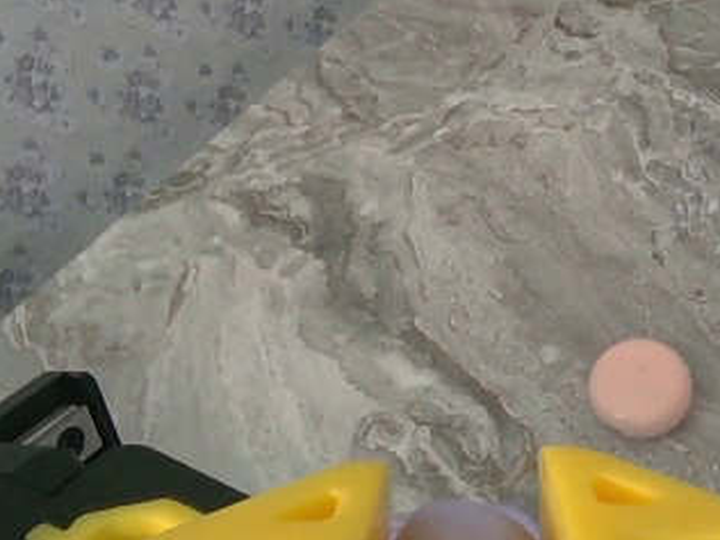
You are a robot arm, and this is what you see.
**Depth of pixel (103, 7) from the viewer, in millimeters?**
approx. 689 mm

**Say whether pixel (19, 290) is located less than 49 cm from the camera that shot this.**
no

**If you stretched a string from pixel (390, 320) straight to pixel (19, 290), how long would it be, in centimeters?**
approx. 36.5 cm

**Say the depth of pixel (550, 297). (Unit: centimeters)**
approx. 49.6 cm

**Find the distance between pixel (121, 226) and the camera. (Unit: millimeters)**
approx. 690 mm

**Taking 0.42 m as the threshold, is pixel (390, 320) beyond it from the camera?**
yes

